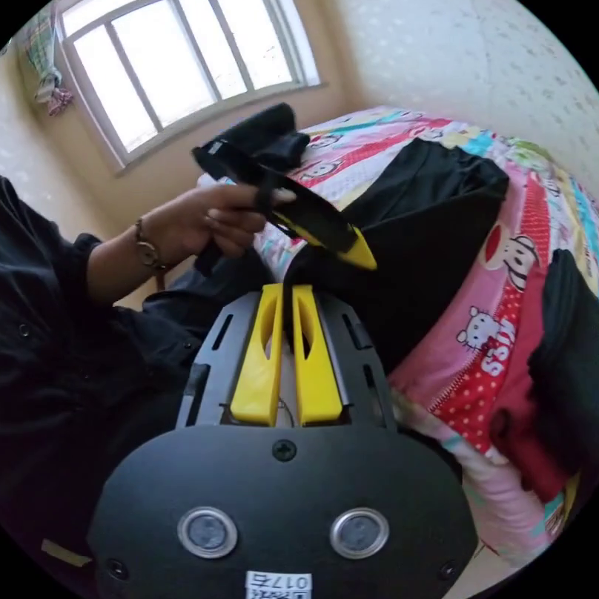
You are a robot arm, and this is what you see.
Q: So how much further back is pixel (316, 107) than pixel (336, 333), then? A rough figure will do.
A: It's 143 cm deeper.
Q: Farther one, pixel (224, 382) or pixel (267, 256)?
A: That would be pixel (267, 256).
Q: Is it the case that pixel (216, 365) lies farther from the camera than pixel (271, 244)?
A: No.
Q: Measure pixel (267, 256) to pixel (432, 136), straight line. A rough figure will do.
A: approx 120 cm
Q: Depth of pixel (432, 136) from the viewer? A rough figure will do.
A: Roughly 81 cm from the viewpoint.
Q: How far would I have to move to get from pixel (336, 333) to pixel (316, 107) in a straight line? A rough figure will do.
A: About 240 cm, straight-line.
